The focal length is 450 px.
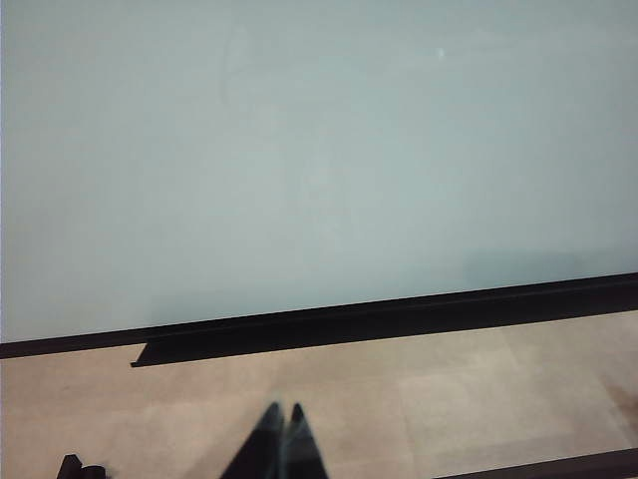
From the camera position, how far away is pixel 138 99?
32.4cm

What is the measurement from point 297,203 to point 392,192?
0.08 m

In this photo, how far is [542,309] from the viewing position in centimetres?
40.4

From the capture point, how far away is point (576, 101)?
13.45 inches

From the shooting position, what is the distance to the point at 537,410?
0.32 meters

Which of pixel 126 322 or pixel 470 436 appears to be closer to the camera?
pixel 470 436

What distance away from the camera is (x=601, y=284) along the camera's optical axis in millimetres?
429

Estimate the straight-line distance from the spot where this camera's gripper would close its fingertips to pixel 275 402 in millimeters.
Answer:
269

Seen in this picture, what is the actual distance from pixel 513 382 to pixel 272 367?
0.627 ft

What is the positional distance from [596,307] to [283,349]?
277mm

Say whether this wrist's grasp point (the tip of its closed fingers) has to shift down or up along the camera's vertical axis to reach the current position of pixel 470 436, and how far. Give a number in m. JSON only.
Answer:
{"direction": "down", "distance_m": 0.097}

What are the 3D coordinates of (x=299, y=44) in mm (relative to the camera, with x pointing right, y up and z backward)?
(-19, 134, -309)

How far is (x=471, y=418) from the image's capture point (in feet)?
1.06

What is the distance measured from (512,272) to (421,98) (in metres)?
0.20

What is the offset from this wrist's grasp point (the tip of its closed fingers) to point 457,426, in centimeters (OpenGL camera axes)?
(10.0, -9.3, -22.5)

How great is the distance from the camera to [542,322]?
0.39 m

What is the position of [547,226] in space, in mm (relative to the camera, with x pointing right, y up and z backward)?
(195, 13, -403)

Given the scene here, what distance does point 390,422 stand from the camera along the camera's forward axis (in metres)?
0.33

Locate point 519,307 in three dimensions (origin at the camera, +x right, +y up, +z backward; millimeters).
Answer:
(173, -60, -408)

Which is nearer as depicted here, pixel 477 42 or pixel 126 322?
pixel 477 42

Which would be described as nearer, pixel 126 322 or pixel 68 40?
pixel 68 40

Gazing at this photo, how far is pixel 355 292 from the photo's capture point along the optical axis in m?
0.43

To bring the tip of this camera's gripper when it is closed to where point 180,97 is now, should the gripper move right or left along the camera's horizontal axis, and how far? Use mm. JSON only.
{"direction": "left", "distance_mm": 95}

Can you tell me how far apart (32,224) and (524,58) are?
1.320 ft

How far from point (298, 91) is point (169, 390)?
10.18 inches
